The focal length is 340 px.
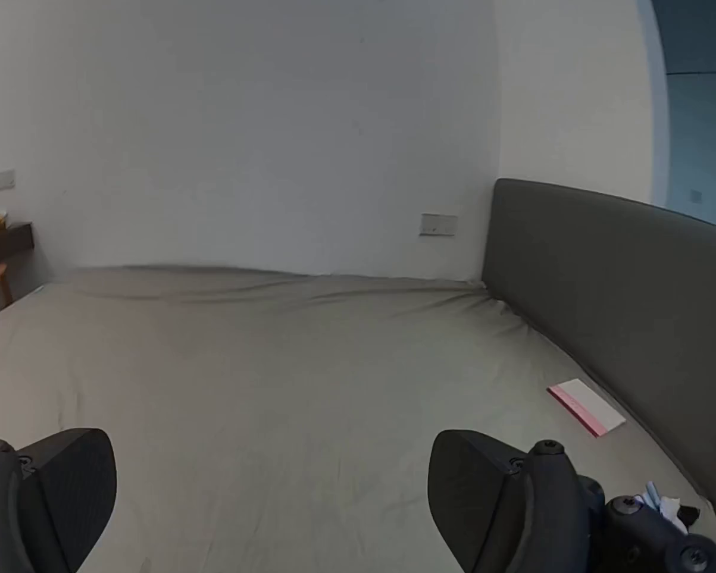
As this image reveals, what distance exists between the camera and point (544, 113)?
1.112 m

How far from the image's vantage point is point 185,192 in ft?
4.112

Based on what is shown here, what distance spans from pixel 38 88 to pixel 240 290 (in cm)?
144.1

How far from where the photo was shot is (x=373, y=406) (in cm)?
70.9

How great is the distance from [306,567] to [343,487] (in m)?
0.159

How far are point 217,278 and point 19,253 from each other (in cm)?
106.9

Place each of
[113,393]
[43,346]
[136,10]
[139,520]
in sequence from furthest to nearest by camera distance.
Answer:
1. [136,10]
2. [43,346]
3. [113,393]
4. [139,520]

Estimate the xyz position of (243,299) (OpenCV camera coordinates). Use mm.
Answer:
(-401, 47, 1142)

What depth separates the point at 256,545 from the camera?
36.9 centimetres

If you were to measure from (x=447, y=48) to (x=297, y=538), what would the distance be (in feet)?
5.646

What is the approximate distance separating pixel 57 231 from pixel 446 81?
196.5 centimetres

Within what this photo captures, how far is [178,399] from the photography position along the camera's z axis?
618 millimetres

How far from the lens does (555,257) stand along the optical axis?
1081 mm

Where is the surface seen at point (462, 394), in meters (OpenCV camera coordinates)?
(0.262, 0.256, 0.782)

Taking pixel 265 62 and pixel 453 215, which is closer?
pixel 265 62

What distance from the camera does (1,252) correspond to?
90.9cm

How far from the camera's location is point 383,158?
53.92 inches

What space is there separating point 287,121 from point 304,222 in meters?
0.428

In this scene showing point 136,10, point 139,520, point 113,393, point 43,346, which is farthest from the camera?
point 136,10

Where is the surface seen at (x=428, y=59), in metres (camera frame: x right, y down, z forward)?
(0.360, -0.968, 1.258)

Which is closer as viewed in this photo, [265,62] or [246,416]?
[246,416]

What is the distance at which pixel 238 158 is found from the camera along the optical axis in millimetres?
1253

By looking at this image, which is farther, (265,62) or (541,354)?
(265,62)
